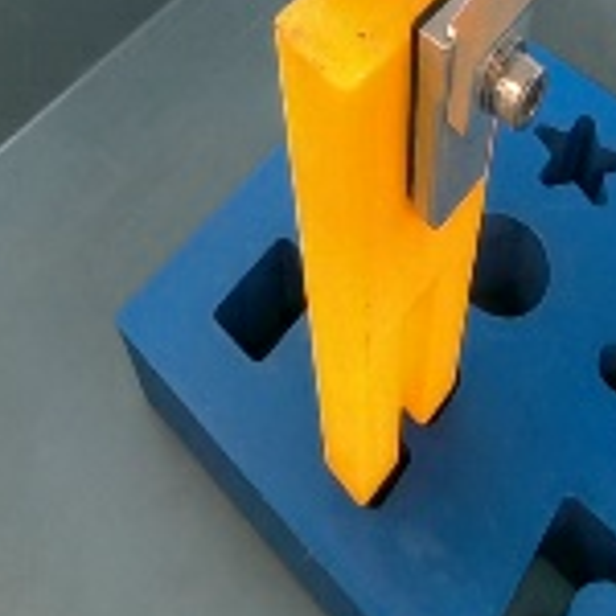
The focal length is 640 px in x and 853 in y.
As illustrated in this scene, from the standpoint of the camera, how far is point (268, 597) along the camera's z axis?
26.9cm

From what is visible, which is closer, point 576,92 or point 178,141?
point 576,92

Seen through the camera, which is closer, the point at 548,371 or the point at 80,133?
the point at 548,371

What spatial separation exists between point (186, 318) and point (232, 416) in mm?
41

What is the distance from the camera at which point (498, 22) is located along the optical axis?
0.347ft

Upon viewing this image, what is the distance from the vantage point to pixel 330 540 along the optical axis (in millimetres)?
226

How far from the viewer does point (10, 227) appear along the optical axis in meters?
0.363

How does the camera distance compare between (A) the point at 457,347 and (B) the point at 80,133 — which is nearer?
(A) the point at 457,347

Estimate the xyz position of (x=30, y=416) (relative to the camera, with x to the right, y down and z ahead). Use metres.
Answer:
(-0.128, 0.038, 0.312)

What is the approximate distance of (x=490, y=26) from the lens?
4.19 inches

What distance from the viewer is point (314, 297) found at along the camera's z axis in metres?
0.163

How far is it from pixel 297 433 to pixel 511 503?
8.1 centimetres

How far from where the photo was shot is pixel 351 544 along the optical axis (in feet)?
0.739

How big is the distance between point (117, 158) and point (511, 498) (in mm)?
267

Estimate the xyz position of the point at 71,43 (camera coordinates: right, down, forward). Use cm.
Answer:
(-14.4, -12.3, 40.2)

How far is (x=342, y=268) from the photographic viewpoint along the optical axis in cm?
14.5

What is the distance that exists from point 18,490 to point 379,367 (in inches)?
7.69

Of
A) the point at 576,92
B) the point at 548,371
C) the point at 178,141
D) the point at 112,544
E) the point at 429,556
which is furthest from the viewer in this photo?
the point at 178,141

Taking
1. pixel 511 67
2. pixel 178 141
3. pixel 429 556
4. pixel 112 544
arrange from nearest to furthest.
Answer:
pixel 511 67, pixel 429 556, pixel 112 544, pixel 178 141

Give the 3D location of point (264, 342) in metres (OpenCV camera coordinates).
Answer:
(-0.020, 0.013, 0.315)

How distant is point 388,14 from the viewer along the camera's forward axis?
11.5cm

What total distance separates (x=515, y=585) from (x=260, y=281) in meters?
0.142

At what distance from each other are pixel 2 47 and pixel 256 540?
0.844ft
